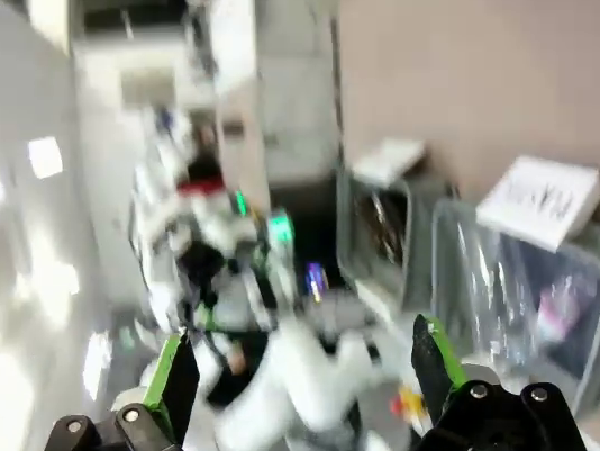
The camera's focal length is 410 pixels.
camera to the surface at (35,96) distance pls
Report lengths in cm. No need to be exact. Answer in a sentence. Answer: The camera sees the surface at (35,96) at a depth of 323cm.
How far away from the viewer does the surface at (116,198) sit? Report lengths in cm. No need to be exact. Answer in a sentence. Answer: The camera sees the surface at (116,198) at a depth of 479cm.
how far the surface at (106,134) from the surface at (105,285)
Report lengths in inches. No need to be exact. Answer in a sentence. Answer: Measured point to point, the surface at (106,134) and the surface at (105,285) are 77in apart.
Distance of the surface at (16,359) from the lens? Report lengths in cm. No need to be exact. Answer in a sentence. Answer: The estimated depth of the surface at (16,359) from the camera is 214cm.
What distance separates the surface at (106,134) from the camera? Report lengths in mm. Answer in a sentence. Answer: The range from the camera to the surface at (106,134) is 4569mm.
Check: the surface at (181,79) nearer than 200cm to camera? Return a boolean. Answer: false
